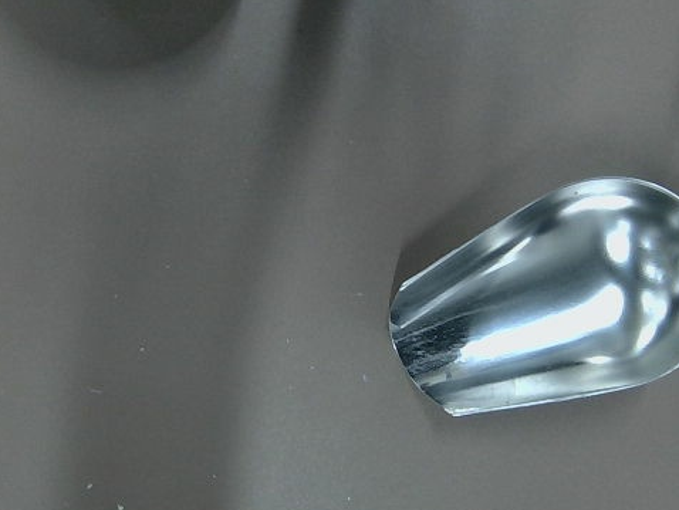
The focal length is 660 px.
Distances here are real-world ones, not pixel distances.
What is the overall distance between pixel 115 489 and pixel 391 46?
0.266 meters

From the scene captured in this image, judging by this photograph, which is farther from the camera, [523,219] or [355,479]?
[355,479]

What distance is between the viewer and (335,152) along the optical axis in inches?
13.14

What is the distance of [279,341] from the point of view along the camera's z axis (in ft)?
1.094

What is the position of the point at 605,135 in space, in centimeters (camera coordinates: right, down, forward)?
(13.4, -6.0, 33.9)

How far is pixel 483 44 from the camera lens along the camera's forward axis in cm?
33.6

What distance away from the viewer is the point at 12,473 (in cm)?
32.8

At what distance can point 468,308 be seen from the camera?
12.76 inches

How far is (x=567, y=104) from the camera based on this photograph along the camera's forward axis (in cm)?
33.8

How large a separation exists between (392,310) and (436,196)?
0.203 ft

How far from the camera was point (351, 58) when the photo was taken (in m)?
0.334

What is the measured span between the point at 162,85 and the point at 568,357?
0.791ft

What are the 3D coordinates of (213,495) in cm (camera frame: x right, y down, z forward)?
(-6.5, 12.3, 33.3)

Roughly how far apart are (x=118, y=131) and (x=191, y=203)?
0.170 feet

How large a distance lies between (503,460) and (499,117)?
175mm

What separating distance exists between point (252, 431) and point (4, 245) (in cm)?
15.8

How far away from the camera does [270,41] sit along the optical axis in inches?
13.07

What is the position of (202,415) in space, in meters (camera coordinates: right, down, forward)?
(-0.070, 0.082, 0.332)

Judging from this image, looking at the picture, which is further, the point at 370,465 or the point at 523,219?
the point at 370,465

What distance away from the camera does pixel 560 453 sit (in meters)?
0.339

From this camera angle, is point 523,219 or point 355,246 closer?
point 523,219
